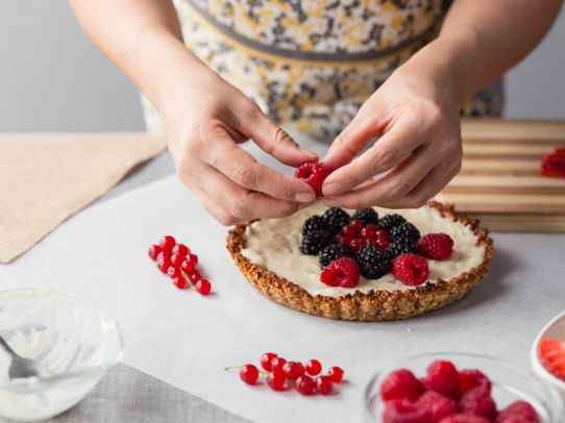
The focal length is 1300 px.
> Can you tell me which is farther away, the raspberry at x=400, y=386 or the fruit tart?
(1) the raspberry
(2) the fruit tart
2
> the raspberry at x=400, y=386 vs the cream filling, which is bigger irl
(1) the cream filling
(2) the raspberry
1
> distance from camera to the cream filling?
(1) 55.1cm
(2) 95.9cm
2
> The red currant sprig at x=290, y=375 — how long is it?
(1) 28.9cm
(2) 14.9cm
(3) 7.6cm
3
